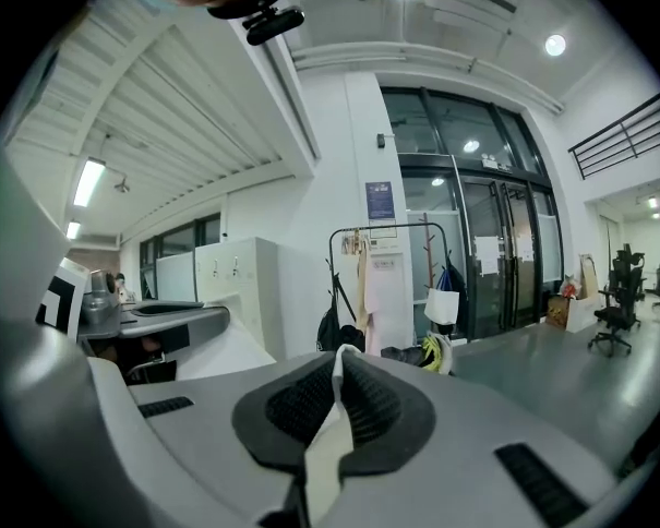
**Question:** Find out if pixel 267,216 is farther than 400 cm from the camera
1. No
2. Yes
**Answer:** 1. No

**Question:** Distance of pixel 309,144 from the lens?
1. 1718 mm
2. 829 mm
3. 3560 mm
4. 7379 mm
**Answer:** 1. 1718 mm

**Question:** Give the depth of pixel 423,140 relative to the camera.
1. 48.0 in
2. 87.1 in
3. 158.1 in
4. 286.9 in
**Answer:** 2. 87.1 in

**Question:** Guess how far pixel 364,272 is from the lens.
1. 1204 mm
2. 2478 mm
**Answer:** 1. 1204 mm

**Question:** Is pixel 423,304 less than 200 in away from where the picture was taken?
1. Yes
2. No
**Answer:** 1. Yes

